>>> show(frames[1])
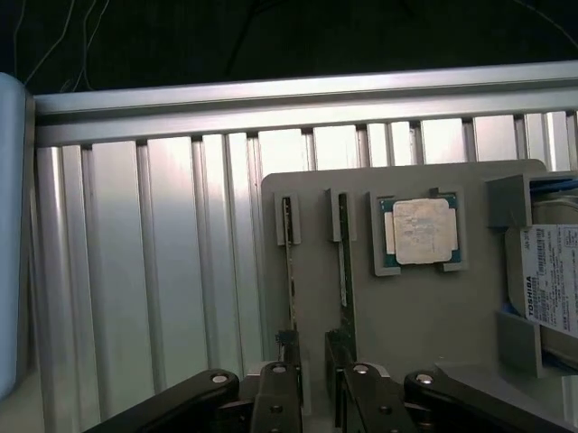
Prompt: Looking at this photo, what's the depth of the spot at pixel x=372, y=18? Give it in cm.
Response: approximately 110.4 cm

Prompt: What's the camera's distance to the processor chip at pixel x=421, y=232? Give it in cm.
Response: approximately 23.8 cm

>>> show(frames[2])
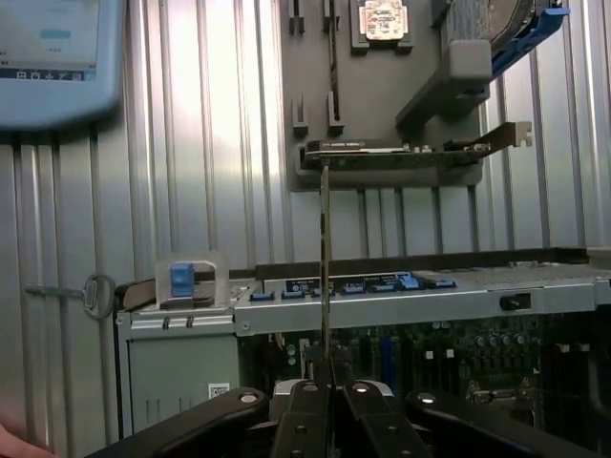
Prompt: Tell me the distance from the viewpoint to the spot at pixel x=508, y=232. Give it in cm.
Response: approximately 40.2 cm

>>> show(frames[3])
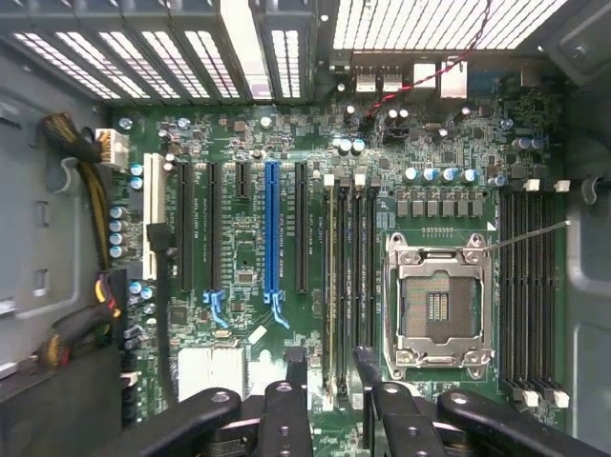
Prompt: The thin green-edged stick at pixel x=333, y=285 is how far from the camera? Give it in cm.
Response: approximately 26.3 cm

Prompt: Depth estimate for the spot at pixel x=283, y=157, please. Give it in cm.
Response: approximately 26.6 cm

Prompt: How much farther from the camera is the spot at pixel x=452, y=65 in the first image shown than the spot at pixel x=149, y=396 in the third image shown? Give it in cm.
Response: 84.5 cm

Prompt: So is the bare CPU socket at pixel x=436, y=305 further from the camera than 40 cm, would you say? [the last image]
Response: nope

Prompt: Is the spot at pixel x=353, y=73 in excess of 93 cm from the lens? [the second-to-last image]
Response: nope

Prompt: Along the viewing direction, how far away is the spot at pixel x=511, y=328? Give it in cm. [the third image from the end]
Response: approximately 23.6 cm

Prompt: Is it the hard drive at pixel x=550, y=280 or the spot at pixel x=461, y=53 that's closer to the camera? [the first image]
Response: the hard drive at pixel x=550, y=280

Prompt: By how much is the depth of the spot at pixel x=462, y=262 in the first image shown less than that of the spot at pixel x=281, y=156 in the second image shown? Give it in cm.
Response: 15.6 cm

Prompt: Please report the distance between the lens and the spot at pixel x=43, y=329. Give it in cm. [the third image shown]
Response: approximately 20.9 cm

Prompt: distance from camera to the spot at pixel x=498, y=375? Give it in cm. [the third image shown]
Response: approximately 26.4 cm

